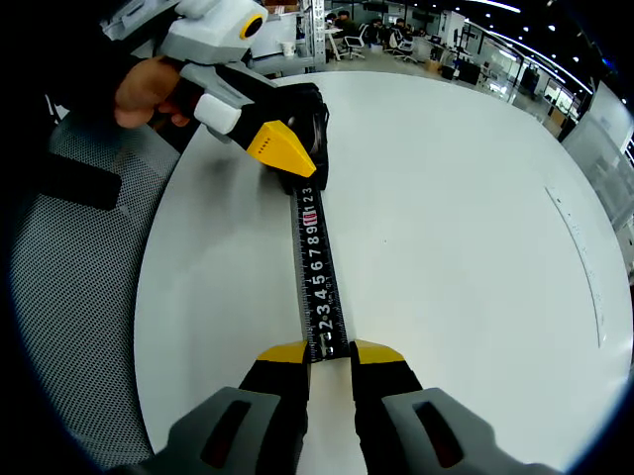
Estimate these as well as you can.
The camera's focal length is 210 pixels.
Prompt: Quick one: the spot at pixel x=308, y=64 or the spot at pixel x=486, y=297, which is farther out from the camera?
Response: the spot at pixel x=308, y=64

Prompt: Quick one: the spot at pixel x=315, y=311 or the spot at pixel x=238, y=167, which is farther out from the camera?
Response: the spot at pixel x=238, y=167

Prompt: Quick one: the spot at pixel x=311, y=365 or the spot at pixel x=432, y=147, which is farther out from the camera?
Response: the spot at pixel x=432, y=147

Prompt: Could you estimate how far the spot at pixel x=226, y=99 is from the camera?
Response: 4.1 in

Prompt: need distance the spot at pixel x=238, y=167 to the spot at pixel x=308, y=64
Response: 34.5 in

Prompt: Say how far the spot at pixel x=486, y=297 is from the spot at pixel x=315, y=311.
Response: 5.5 in

